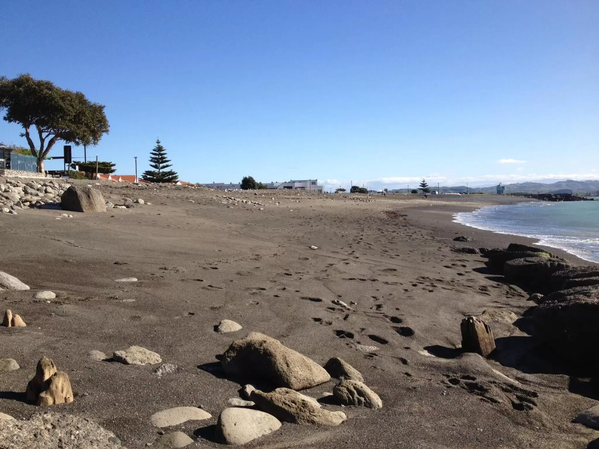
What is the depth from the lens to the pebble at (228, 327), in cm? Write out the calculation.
Edge pixels: (216, 329), (241, 326)
Physical span parallel to the image plane ≈ 26.7 cm
Span in the image = √((241 - 216)² + (329 - 326)²) = 25 px
Focal length ≈ 460 px
Distance from the camera = focal length · physical span / span in the image = 460 · 26.7 / 25 = 491.3 cm
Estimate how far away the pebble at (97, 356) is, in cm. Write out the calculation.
Edge pixels: (86, 355), (107, 357)
Physical span parallel to the image plane ≈ 16.3 cm
Span in the image = √((107 - 86)² + (357 - 355)²) = 21 px
Distance from the camera = focal length · physical span / span in the image = 460 · 16.3 / 21 = 357.0 cm
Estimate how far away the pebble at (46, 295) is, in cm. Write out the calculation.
Edge pixels: (34, 295), (56, 295)
Physical span parallel to the image plane ≈ 24.8 cm
Span in the image = 56 - 34 = 22 px
Distance from the camera = focal length · physical span / span in the image = 460 · 24.8 / 22 = 518.5 cm
